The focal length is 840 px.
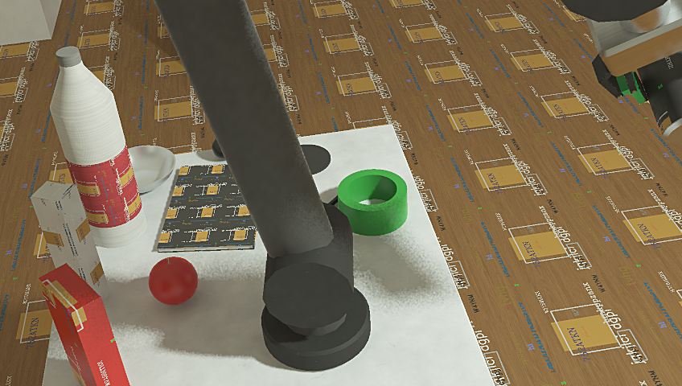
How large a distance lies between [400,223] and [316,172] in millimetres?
200

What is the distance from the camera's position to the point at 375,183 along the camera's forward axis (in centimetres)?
131.6

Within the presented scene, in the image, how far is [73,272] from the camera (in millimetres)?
969

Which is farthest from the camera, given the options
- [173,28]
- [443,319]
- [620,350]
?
[620,350]

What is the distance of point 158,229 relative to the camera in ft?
4.293

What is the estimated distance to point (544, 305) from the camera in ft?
7.650

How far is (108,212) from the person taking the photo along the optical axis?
123.9 centimetres

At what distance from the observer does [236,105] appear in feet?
2.808

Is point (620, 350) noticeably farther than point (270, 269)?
Yes

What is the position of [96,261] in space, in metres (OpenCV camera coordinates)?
(-0.336, 0.094, 1.152)

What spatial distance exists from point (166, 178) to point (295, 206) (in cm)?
49.3

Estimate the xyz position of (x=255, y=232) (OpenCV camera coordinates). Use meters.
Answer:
(-0.130, 0.060, 1.274)

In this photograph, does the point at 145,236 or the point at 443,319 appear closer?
the point at 443,319

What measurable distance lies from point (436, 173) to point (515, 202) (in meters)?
0.301

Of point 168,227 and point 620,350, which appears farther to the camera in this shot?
point 620,350

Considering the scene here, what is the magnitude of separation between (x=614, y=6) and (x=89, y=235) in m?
0.767

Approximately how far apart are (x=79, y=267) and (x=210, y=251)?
0.207m

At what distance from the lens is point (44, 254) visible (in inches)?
104.32

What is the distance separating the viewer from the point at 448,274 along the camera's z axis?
1.185 metres

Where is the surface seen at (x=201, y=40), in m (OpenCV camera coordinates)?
(-0.135, -0.148, 0.812)

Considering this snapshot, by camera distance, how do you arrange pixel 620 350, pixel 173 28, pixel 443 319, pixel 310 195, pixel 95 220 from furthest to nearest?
1. pixel 620 350
2. pixel 95 220
3. pixel 443 319
4. pixel 310 195
5. pixel 173 28

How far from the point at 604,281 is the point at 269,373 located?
5.170ft

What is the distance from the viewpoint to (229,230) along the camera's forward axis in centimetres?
128.1
